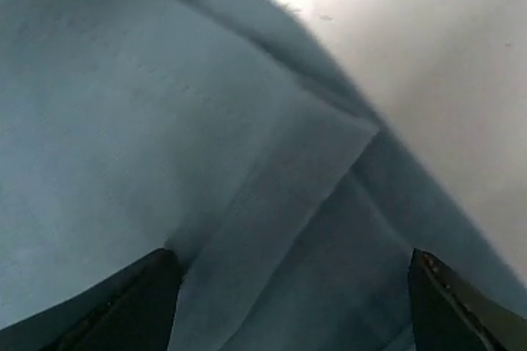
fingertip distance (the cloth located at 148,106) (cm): 5.4
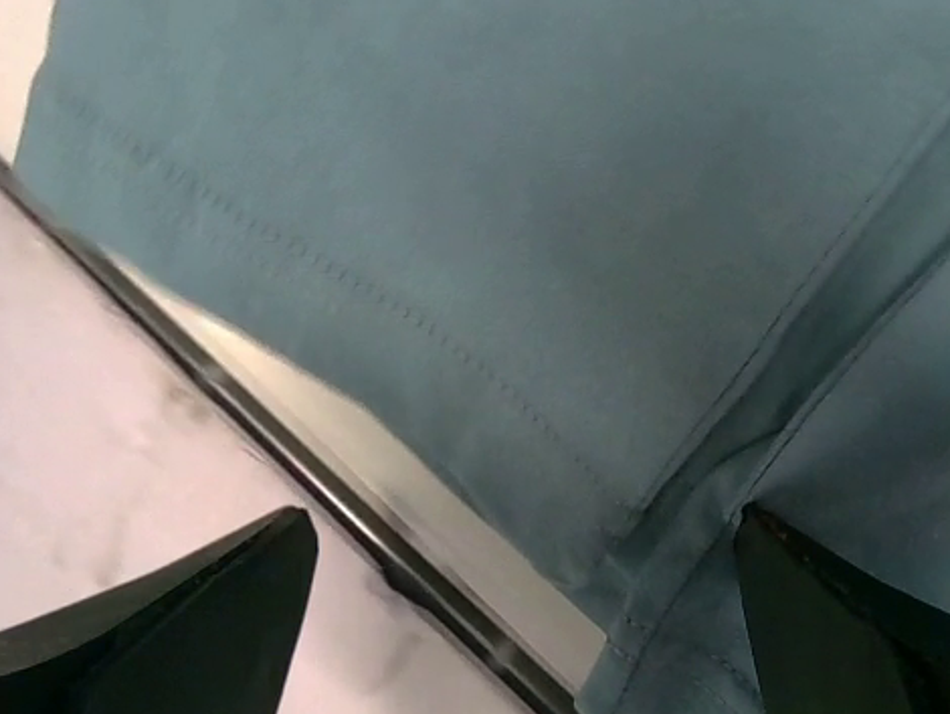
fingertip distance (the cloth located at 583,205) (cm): 5.9
